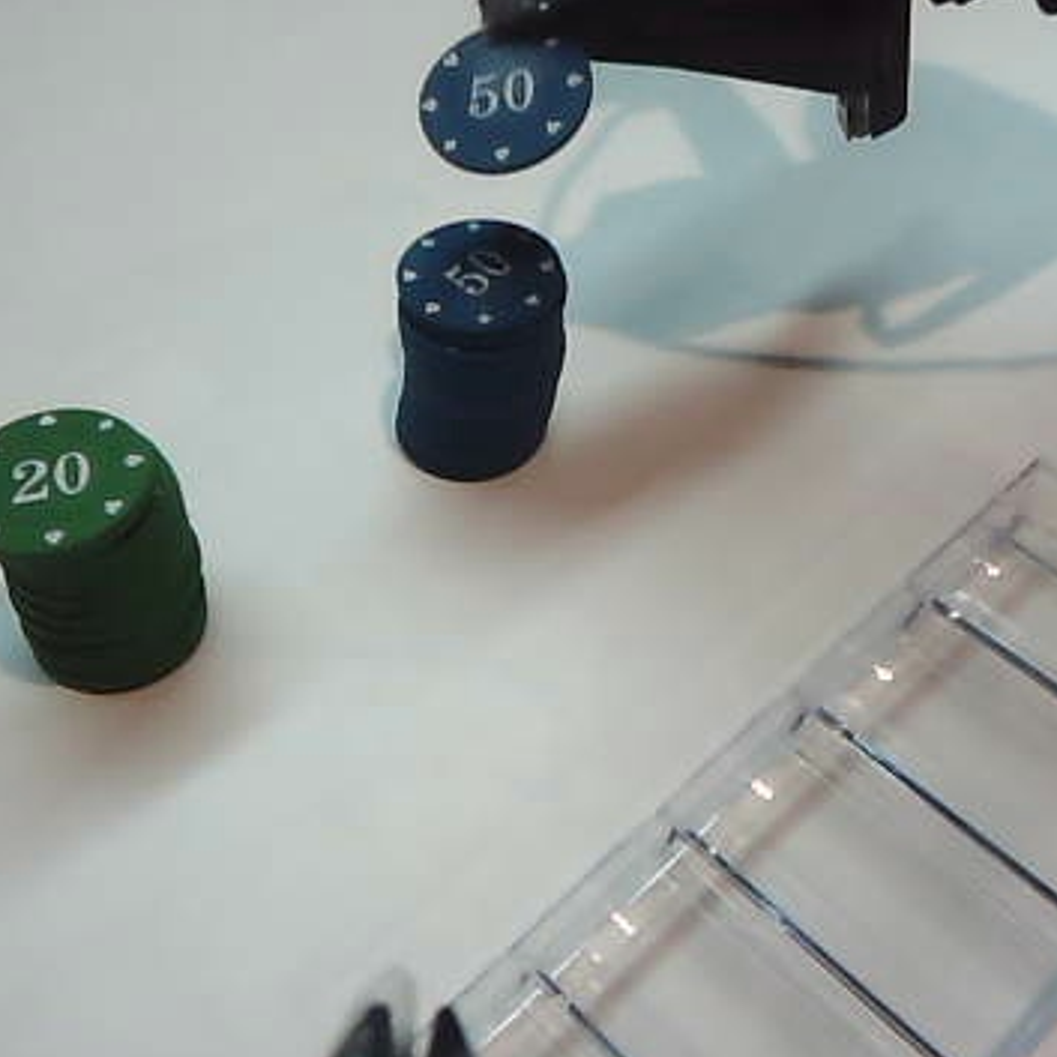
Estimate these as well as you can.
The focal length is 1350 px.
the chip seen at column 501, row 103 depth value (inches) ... 11.4
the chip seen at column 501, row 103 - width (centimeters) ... 3.6
